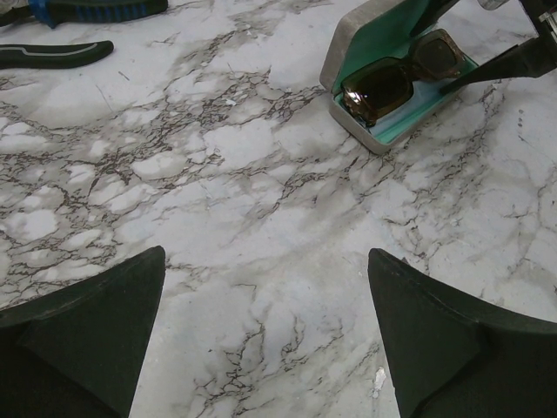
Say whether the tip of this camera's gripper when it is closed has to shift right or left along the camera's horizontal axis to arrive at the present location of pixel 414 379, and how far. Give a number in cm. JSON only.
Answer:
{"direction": "right", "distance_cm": 4.6}

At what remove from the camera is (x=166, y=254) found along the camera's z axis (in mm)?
239

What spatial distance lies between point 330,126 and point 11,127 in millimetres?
252

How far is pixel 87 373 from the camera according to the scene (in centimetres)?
8.9

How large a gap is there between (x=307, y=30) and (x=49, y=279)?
315 mm

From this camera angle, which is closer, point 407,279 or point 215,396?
point 407,279

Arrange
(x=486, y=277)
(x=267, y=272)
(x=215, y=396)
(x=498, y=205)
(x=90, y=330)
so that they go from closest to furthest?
(x=90, y=330) < (x=215, y=396) < (x=267, y=272) < (x=486, y=277) < (x=498, y=205)

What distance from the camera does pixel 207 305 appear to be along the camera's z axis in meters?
0.23

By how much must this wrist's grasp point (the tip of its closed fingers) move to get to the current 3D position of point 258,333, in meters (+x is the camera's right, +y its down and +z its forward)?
(-0.009, 0.062, 0.080)

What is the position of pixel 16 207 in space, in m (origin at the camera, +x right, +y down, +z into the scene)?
(-0.184, -0.004, 0.234)

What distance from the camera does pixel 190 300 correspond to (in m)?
0.23

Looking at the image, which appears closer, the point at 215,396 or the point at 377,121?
the point at 215,396

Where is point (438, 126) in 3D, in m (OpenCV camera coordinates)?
(0.150, -0.083, 0.324)

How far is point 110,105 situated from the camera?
0.903ft

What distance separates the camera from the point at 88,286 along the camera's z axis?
0.10 meters

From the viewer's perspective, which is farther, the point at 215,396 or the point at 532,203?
the point at 532,203

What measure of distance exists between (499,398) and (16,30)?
1.298ft

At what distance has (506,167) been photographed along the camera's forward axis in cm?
31.9

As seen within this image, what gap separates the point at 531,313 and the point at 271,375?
211mm

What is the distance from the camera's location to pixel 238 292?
0.24 meters

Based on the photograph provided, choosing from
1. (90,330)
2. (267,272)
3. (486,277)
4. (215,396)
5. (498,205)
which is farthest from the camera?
(498,205)

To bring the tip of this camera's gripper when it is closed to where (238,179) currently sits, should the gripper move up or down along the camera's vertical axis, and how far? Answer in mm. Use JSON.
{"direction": "up", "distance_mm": 45}

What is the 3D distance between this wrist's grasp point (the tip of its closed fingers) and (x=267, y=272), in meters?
0.10

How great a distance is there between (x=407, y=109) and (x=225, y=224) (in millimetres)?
195

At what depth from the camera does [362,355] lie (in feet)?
0.77

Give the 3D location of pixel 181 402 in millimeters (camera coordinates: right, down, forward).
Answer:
(-61, 116, 207)

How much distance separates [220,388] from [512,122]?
0.36 meters
